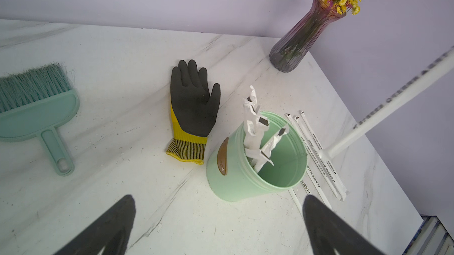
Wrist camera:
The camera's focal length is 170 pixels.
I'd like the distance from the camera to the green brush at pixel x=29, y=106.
0.273 m
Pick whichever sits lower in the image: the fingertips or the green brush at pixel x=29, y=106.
the fingertips
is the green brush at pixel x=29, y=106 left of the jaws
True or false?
true
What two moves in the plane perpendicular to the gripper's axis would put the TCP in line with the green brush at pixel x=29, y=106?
0.311 m left / 0.032 m down
